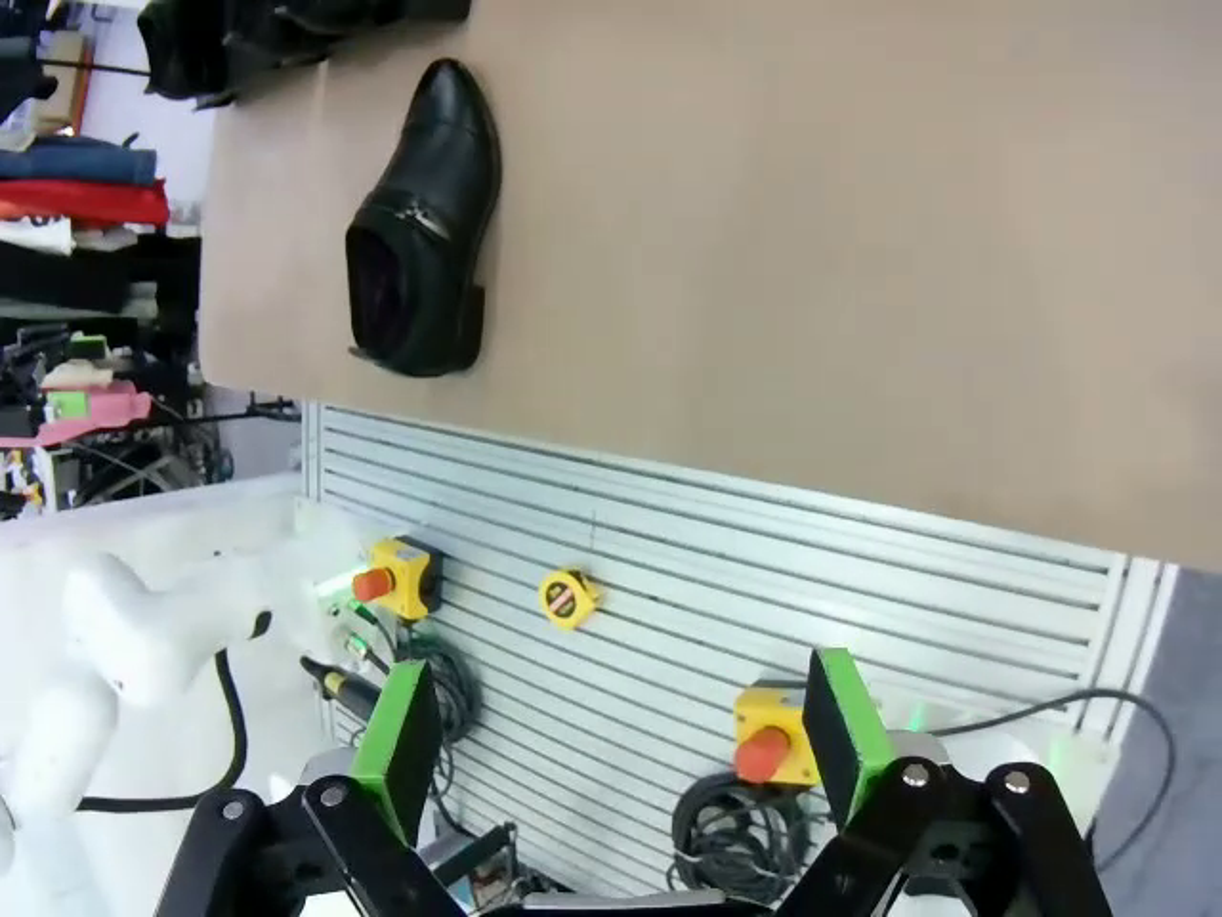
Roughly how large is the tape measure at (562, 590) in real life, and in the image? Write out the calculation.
Real span ~ 5.7 cm
Edge pixels: (550, 575), (584, 619)
Span in pixels = sqrt((584 - 550)**2 + (619 - 575)**2) = 56 px
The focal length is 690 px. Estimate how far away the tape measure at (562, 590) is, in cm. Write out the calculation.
Distance = focal length * real span / span in pixels = 690 * 5.7 / 56 = 70.2 cm
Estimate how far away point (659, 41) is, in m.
0.43
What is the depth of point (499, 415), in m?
0.56
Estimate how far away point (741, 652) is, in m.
0.62
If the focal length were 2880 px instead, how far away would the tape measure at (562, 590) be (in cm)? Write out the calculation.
Distance = focal length * real span / span in pixels = 2880 * 5.7 / 56 = 293.1 cm
